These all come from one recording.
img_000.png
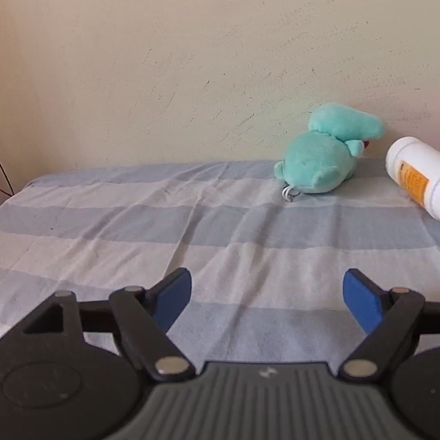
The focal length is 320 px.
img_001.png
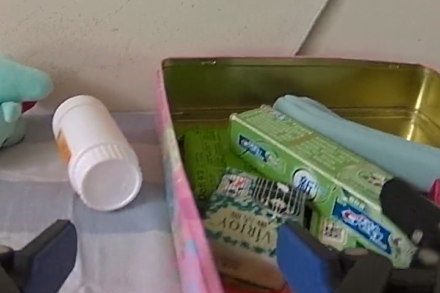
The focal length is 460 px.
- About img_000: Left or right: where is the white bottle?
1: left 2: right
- 2
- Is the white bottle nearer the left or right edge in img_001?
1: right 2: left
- 2
